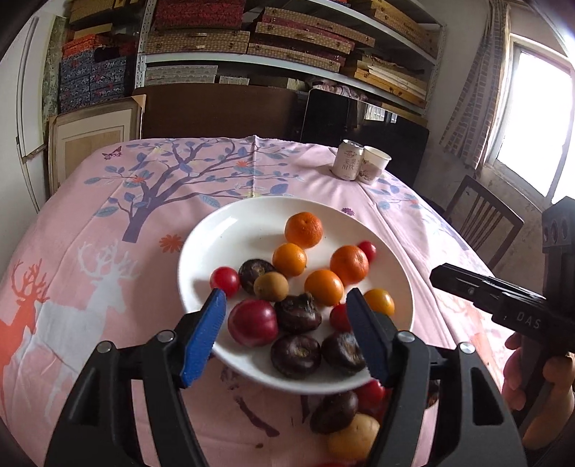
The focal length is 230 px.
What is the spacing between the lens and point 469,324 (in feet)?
0.773

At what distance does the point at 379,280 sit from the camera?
0.264 metres

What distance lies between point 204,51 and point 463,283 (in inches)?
50.43

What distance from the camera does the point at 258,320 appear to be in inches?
6.29

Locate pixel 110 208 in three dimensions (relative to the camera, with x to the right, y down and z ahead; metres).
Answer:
(-0.281, -0.041, 0.274)

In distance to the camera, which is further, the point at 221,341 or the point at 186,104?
the point at 186,104

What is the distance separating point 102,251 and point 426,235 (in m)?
0.541

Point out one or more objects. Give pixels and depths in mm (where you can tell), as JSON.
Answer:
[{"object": "wooden chair", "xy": [482, 222]}, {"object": "drink can", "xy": [348, 164], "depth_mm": 504}, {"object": "tan round fruit", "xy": [271, 286], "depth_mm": 182}, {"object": "white plate", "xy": [223, 229], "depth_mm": 261}, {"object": "red tomato", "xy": [368, 249]}]

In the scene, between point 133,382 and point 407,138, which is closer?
point 133,382

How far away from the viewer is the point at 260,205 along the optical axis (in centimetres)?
30.3

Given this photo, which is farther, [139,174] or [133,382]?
[139,174]

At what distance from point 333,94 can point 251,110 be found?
1.482 feet

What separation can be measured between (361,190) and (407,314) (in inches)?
13.81

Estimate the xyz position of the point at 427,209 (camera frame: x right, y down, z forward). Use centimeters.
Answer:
(35.0, -6.1, 48.2)

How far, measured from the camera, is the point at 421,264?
32.3 centimetres

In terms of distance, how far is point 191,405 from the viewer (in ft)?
0.415

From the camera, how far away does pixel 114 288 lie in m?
0.182

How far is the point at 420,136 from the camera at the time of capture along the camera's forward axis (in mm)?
1286
